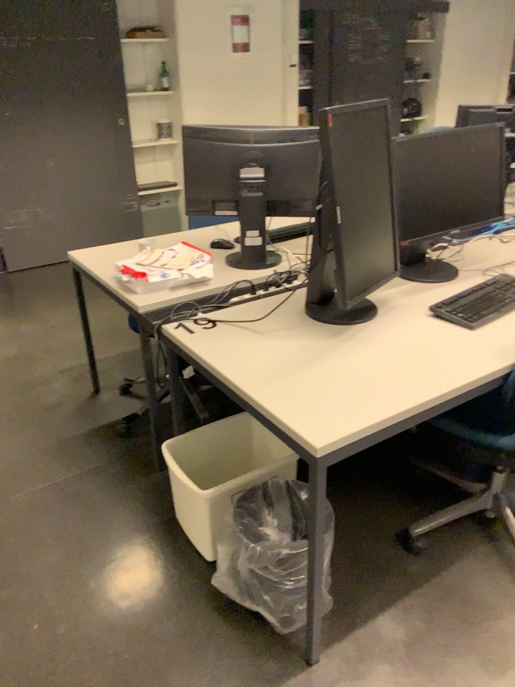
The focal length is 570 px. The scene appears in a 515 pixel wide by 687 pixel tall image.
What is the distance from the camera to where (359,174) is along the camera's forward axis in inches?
67.9

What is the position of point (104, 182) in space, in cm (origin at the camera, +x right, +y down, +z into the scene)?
(-129, -131, 484)

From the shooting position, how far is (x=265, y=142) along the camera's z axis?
2.25 metres

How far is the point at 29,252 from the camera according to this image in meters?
4.58

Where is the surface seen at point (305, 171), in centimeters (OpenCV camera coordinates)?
(20, -67, 231)

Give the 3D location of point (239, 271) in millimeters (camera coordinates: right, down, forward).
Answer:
(-72, -263, 2303)

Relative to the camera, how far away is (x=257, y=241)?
2447mm

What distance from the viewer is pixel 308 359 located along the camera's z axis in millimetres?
1607

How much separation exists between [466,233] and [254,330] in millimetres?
1452

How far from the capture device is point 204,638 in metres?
1.62

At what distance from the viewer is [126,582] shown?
1806mm

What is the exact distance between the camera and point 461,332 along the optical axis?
5.71 ft

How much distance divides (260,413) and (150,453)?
1155mm

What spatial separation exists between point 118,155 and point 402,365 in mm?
4022

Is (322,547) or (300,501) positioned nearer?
(322,547)

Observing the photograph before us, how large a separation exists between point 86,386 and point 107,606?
140 centimetres

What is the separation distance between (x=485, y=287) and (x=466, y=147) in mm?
521

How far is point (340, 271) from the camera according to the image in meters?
1.66

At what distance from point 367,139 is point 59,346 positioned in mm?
2305

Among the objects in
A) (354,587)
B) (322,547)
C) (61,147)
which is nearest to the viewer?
(322,547)

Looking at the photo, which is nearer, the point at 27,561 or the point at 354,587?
the point at 354,587

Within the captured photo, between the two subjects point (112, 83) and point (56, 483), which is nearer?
point (56, 483)

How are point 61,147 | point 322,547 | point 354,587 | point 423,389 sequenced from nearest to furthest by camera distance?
1. point 423,389
2. point 322,547
3. point 354,587
4. point 61,147
